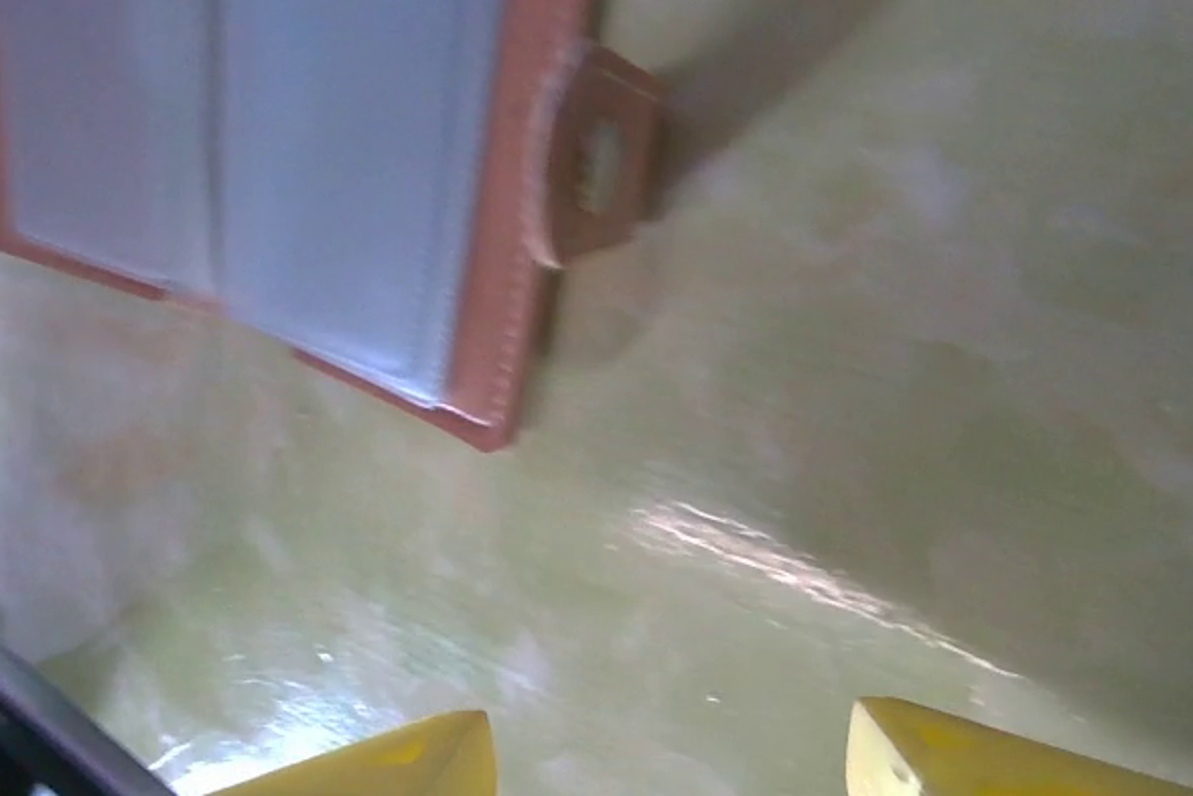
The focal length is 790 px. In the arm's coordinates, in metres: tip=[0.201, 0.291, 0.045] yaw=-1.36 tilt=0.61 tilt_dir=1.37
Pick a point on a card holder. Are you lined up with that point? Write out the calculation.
Card holder: at (307, 149)
Going straight down, the gripper lands at: (786, 629)
Error right in the picture ≈ -0.090 m
Error up in the picture ≈ 0.078 m
Picture right, in the arm's axes = (cos(yaw), sin(yaw)) = (cos(-1.36), sin(-1.36)) = (0.209, -0.978)
Picture up, in the arm's axes = (-sin(yaw), cos(yaw)) = (0.978, 0.209)
Move = error right × picture right + error up × picture up = -0.090 × (0.209, -0.978) + 0.078 × (0.978, 0.209) = (0.057, 0.104) m
New position = tip + move = (0.201, 0.291) + (0.057, 0.104) = (0.258, 0.395) m
Length of the move = √(0.057² + 0.104²) = 0.119 m
Lined up (within 0.02 m)? 0.119 ≥ 0.02, so no
